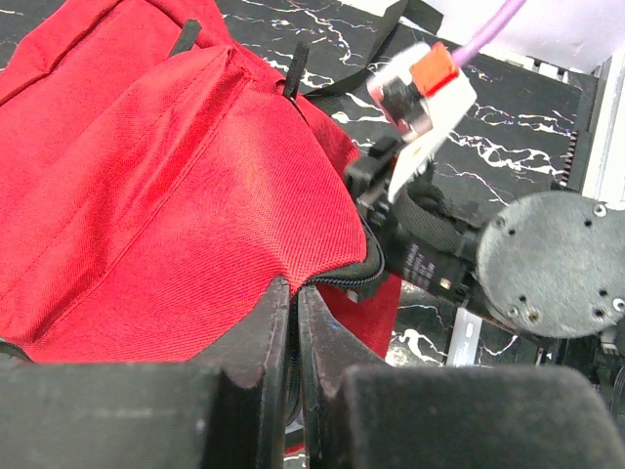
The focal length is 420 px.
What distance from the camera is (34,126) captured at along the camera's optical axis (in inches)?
12.12

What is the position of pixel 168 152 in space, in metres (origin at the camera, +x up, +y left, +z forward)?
(0.046, 0.082, 0.238)

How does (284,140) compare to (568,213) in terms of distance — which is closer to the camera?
(568,213)

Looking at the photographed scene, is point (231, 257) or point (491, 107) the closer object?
point (231, 257)

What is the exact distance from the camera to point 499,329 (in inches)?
15.99

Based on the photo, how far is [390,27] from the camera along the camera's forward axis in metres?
0.483

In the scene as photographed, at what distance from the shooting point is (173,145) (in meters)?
0.238

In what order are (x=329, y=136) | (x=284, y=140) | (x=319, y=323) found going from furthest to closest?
1. (x=329, y=136)
2. (x=284, y=140)
3. (x=319, y=323)

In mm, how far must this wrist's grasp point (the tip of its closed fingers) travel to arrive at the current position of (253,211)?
40

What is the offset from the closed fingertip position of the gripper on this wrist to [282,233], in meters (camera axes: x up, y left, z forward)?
(0.020, 0.004, 0.005)

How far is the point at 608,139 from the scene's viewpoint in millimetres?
474

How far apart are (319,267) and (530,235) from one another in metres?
0.088

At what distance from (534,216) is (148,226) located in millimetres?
193

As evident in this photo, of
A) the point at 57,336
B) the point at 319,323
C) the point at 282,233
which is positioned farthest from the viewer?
the point at 57,336

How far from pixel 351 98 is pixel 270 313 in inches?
15.48

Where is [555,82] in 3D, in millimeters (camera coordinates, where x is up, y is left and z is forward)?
(173, -276, 485)

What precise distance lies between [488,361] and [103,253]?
344mm

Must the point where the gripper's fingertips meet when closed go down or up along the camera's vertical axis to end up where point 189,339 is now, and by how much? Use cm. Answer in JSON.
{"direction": "down", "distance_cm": 2.7}

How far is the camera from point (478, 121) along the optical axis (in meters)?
0.464

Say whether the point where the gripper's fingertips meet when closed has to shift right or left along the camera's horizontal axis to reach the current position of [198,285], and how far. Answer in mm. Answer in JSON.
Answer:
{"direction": "left", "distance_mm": 44}

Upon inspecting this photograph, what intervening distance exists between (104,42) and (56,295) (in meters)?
0.216

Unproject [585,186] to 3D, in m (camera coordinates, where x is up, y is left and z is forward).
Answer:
(0.052, -0.293, 0.458)

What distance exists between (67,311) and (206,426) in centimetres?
25.4

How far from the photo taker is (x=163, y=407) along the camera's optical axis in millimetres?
31

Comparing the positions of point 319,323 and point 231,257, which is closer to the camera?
point 319,323

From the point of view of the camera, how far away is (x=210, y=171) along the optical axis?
219 millimetres

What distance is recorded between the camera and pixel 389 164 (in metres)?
0.256
